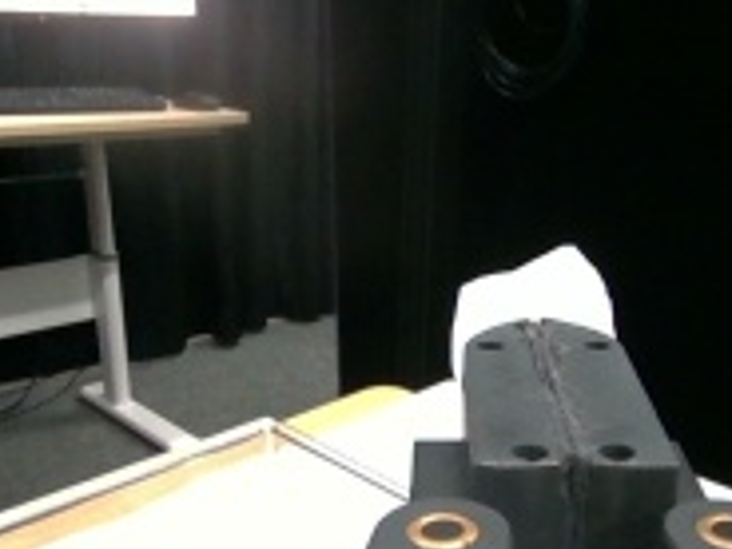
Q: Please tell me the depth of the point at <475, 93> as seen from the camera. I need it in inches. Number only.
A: 63.3
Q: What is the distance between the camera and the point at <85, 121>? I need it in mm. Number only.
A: 1465
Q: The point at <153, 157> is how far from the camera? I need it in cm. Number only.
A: 225.3
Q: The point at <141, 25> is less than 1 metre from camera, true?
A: no
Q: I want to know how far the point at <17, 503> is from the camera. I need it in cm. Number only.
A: 168.8
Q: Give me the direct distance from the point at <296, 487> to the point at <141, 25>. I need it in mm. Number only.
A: 1748
